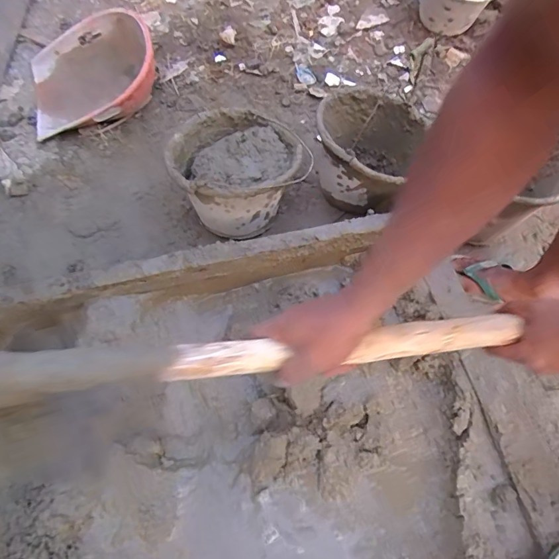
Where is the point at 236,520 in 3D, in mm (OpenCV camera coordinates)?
(-75, 425, 718)

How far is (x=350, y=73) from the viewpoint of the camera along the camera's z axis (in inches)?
53.31

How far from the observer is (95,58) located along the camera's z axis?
1.329m

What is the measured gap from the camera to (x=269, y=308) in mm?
899

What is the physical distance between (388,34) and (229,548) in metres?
1.611

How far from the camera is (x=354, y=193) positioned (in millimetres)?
990

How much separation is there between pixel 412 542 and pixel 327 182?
0.781 meters

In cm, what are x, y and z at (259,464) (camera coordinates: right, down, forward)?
(-3.6, 32.7, 72.1)

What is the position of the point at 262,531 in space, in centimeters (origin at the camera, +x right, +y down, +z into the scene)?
(-2.9, 43.6, 70.6)

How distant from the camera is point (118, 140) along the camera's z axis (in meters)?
1.190

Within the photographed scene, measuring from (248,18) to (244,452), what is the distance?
1494 mm

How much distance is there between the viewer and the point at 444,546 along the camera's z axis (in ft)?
2.143

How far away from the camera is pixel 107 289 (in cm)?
84.0

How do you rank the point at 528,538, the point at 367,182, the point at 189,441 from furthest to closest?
the point at 367,182
the point at 189,441
the point at 528,538

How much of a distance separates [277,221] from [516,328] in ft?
2.276

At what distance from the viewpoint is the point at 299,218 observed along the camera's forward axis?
1.071 m

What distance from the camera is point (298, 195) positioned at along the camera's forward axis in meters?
1.111

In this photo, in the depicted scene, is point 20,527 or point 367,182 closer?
point 20,527

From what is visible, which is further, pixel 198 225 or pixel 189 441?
pixel 198 225

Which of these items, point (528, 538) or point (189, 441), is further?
point (189, 441)

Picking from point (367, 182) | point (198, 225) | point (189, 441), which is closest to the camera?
point (189, 441)

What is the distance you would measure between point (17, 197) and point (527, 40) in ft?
3.939

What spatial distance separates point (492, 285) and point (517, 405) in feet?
0.899
